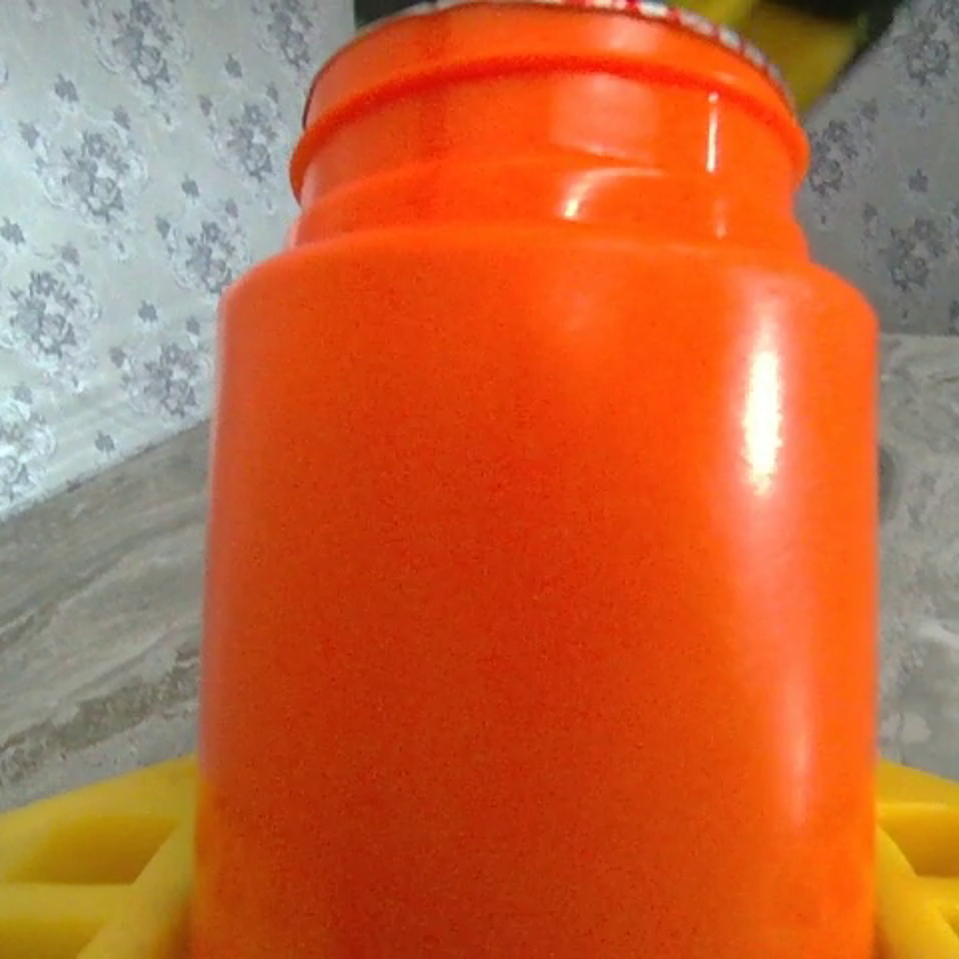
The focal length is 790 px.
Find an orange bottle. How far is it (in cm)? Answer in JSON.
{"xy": [538, 560], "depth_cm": 4.7}
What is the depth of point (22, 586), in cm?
37.6
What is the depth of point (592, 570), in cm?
4.7
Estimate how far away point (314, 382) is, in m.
0.05
